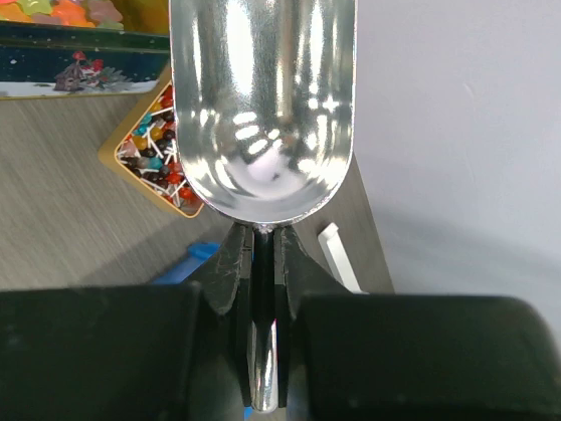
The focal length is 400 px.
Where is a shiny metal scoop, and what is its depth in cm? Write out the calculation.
Position in the image: (262, 8)
Endpoints: (174, 82), (354, 82)
Size in pixels = 354 − 174 = 180 px
True size ≈ 5.6 cm
Distance from the camera = focal length × true size ÷ size in pixels = 400 × 5.6 ÷ 180 = 12.4 cm
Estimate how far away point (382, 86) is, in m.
0.592
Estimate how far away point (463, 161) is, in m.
0.565
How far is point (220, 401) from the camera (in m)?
0.072
